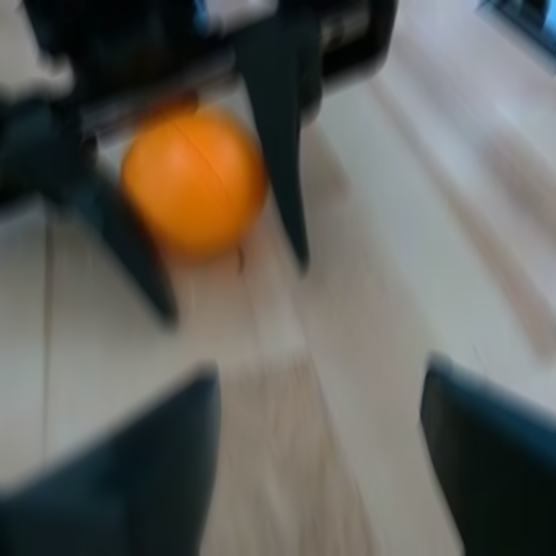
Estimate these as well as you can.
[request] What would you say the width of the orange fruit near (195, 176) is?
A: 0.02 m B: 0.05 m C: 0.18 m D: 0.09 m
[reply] B
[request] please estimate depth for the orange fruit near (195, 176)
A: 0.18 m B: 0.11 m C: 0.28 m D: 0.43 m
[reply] A
